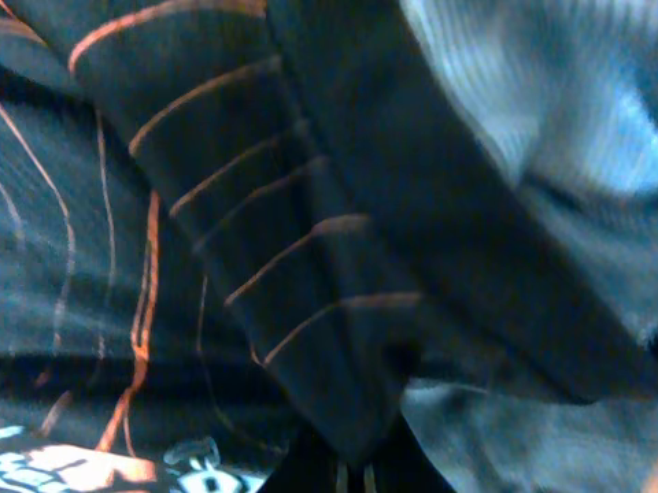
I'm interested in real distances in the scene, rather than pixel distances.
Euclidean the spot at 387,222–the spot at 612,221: 2.3 in
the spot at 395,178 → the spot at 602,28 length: 2.3 in
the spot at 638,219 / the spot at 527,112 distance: 1.6 in
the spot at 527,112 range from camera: 4.1 in
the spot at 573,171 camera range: 4.2 in
